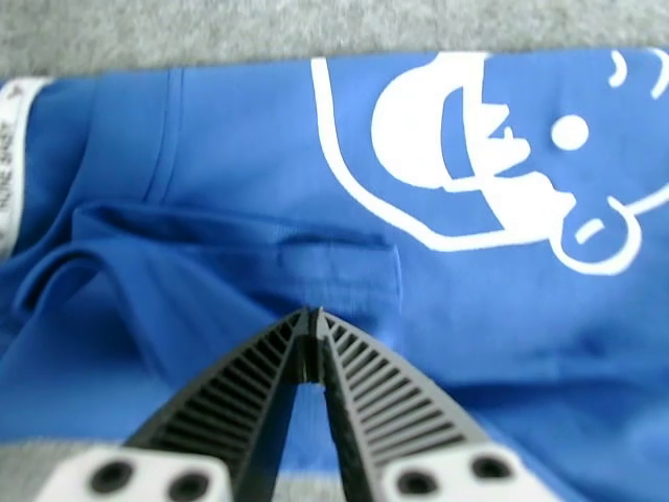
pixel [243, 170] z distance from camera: 0.151 metres
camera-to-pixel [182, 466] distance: 0.071 metres
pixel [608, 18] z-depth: 0.160 metres
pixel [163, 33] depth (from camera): 0.163 metres
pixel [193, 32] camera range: 0.163 metres
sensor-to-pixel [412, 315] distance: 0.154 metres
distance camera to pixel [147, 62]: 0.161 metres
